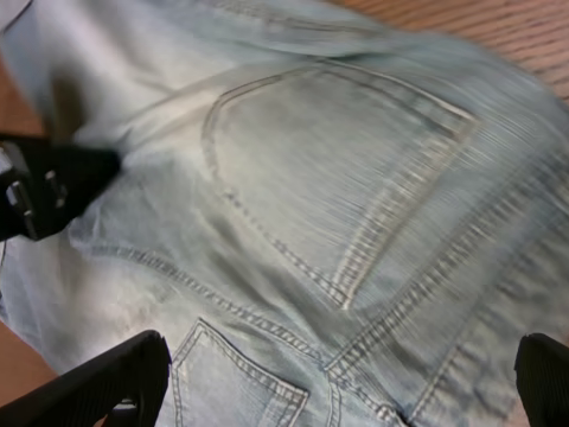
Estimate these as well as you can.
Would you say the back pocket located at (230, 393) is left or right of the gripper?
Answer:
Hmm, left.
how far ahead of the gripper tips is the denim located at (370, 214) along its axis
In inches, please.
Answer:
5.1 inches forward.
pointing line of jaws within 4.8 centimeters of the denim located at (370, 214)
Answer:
yep
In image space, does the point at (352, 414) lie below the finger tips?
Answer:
Yep.
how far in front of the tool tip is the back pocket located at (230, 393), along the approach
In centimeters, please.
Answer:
Approximately 14.1 centimeters.
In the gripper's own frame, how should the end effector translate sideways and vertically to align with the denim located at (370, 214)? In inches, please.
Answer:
The sideways and vertical offset from the gripper's axis to the denim located at (370, 214) is 0.6 inches right and 0.9 inches down.
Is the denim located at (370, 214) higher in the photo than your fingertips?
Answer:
Yep.
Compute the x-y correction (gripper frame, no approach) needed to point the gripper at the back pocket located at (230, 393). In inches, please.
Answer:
The gripper should go 3.4 inches left and 7.2 inches down.
